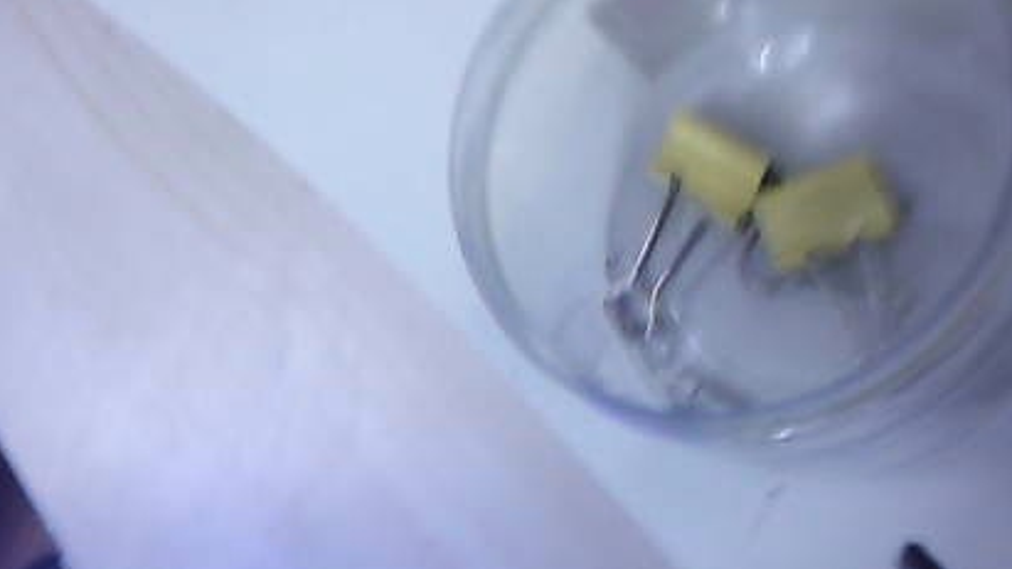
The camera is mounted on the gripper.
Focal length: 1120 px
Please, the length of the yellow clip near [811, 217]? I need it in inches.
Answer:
1.1
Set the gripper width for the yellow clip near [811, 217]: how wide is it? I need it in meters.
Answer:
0.017
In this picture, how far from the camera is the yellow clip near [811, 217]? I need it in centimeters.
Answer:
22.6
